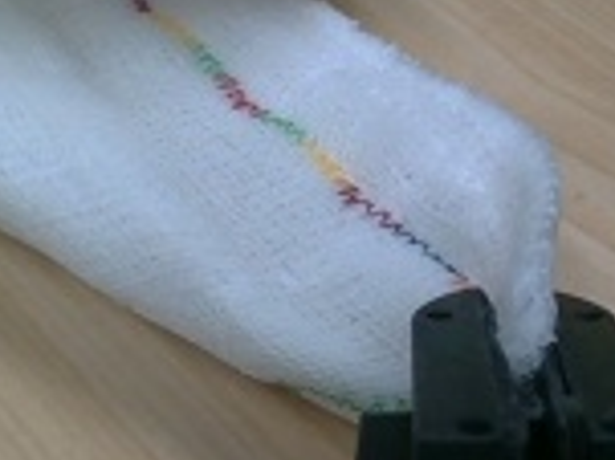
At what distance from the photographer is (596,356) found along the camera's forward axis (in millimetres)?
84

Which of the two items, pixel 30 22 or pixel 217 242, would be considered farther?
pixel 30 22

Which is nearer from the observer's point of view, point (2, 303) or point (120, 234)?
point (120, 234)

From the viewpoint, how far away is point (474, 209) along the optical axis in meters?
0.10

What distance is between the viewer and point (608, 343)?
87 millimetres

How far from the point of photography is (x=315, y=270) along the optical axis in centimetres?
10.5

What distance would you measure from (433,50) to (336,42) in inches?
1.42

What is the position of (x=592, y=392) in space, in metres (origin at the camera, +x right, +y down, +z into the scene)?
(0.026, 0.015, 0.078)

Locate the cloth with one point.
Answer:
(185,160)

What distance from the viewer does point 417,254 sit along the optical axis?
0.343ft

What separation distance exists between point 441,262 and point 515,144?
1.9 cm

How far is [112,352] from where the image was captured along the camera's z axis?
0.447ft

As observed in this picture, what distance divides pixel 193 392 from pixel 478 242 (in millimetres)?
53

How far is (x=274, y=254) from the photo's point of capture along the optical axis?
0.354 ft

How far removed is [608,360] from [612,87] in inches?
3.82

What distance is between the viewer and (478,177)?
0.11 meters

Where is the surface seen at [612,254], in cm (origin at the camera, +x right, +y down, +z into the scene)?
(5.2, 0.4, 14.6)

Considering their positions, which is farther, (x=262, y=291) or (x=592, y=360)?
(x=262, y=291)
